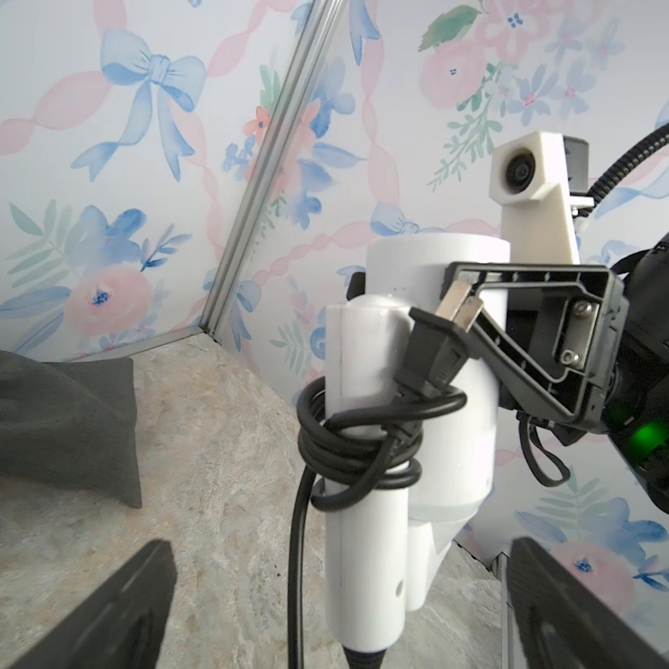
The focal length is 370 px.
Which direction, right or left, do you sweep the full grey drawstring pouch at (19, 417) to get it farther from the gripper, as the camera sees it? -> left
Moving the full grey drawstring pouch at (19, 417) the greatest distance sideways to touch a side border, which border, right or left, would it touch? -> right
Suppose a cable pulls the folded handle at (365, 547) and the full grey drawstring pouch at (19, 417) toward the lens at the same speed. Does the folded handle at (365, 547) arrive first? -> yes
